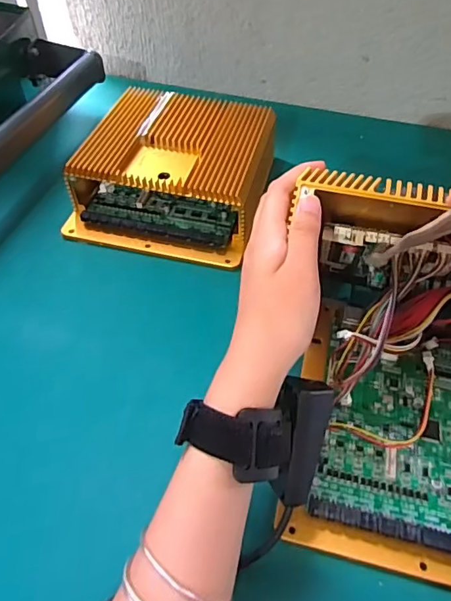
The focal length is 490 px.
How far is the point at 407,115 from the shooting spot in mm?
597

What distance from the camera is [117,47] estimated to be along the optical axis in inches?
25.60

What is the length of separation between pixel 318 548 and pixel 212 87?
1.850 feet

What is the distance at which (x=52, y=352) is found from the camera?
47.2 centimetres

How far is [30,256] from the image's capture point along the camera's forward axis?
496 millimetres

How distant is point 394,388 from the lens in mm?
388

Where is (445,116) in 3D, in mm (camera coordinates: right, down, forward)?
(292, -250, 588)

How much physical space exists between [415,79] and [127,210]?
391 millimetres

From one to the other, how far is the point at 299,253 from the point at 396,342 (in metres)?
0.129

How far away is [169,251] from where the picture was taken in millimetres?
490

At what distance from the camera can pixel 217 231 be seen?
48.4 centimetres

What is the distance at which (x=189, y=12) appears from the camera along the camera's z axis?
577mm

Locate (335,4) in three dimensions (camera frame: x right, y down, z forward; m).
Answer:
(0.134, -0.360, 0.517)

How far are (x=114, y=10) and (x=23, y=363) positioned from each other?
0.467 meters

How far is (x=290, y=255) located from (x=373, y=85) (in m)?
0.416

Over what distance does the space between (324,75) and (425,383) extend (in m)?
0.413

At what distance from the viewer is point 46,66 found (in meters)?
0.587

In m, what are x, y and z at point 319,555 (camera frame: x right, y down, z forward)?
(0.062, 0.149, 0.341)
